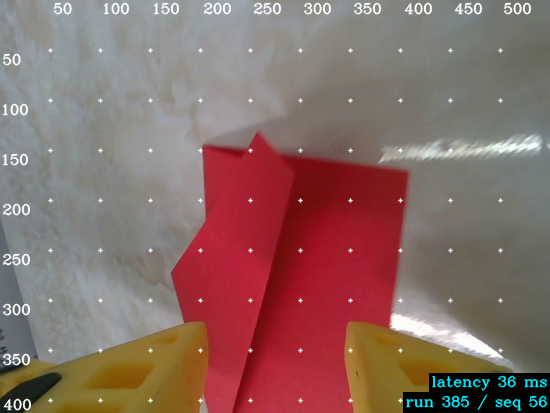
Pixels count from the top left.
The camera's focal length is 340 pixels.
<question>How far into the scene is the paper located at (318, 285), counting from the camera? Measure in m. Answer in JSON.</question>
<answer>{"estimate_m": 0.128}</answer>
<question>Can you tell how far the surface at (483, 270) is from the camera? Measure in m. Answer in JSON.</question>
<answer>{"estimate_m": 0.090}</answer>
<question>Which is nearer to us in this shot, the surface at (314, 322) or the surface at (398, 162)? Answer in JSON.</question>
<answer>{"estimate": "surface at (398, 162)"}</answer>
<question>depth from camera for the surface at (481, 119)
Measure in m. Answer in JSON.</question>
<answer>{"estimate_m": 0.083}</answer>
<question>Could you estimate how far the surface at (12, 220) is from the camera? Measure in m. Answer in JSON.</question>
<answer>{"estimate_m": 0.477}</answer>
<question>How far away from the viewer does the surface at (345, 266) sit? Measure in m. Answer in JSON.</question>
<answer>{"estimate_m": 0.119}</answer>
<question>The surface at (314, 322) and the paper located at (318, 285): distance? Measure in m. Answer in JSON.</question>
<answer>{"estimate_m": 0.017}</answer>
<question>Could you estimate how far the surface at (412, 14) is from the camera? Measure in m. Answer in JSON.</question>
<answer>{"estimate_m": 0.087}</answer>
